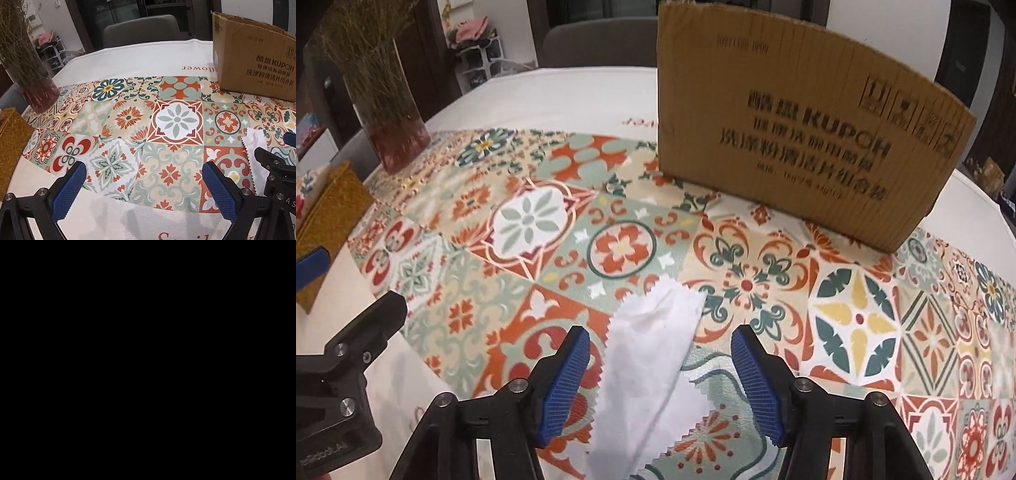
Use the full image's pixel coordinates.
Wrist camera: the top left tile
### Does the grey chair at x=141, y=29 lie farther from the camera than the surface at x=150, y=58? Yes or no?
yes

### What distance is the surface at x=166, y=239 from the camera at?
roughly 123 millimetres

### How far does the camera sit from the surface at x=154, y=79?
roughly 337 millimetres

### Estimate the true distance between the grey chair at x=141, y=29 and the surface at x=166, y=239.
roughly 710 millimetres

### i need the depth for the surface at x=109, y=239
roughly 130 millimetres

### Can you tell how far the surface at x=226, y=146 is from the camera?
roughly 190 millimetres

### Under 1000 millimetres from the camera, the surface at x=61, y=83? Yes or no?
yes

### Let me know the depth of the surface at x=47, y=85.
roughly 351 millimetres

